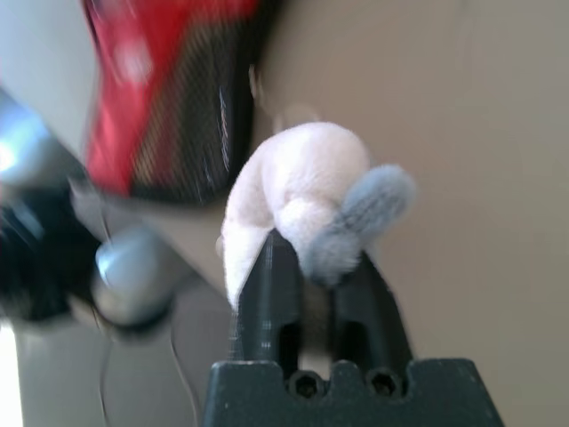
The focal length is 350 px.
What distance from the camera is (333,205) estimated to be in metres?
0.10

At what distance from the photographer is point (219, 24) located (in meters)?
0.20

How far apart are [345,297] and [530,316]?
0.383 feet

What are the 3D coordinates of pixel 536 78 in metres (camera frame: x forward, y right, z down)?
(0.154, 0.115, -0.060)

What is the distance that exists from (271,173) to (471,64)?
4.76 inches

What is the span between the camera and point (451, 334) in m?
0.16

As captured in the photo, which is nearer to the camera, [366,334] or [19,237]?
[366,334]

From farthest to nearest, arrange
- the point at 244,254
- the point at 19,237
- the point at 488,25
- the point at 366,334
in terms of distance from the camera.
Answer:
the point at 19,237 → the point at 488,25 → the point at 244,254 → the point at 366,334

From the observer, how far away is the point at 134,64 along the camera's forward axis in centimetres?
21.1

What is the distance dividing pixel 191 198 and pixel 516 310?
171 millimetres

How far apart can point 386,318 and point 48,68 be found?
327mm

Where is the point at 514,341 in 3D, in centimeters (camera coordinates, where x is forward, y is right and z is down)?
(15.3, 10.4, 5.7)

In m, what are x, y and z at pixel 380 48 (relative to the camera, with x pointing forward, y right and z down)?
(0.181, 0.052, -0.086)

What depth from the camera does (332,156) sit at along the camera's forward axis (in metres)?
0.10

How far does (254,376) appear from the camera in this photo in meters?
0.06

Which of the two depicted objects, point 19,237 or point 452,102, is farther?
point 19,237

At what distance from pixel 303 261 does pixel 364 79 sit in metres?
0.13

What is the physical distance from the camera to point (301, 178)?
0.338 ft

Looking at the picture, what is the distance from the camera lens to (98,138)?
22.1 cm

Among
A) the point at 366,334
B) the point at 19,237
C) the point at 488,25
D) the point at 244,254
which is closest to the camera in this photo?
the point at 366,334

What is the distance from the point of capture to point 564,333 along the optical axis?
0.480ft

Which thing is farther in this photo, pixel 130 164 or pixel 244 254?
pixel 130 164

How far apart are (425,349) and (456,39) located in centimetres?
15.0
